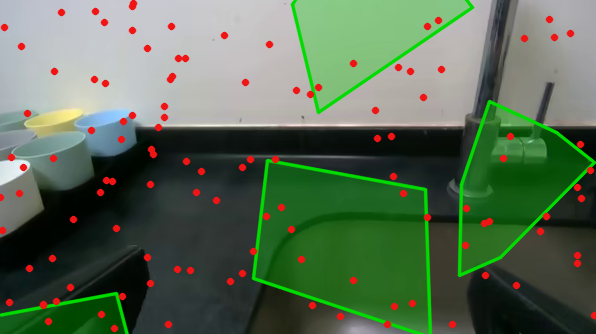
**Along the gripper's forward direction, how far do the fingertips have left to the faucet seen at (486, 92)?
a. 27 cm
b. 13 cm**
a

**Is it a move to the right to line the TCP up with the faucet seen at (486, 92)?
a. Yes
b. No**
a

